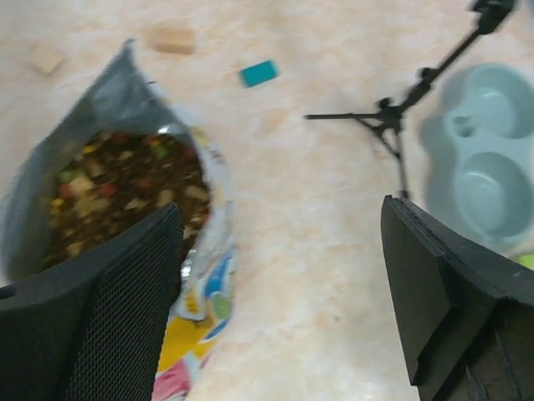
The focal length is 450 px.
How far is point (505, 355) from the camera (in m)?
0.07
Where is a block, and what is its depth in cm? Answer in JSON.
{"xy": [256, 74], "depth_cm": 65.2}
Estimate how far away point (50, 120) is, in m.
0.58
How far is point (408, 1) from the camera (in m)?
0.78
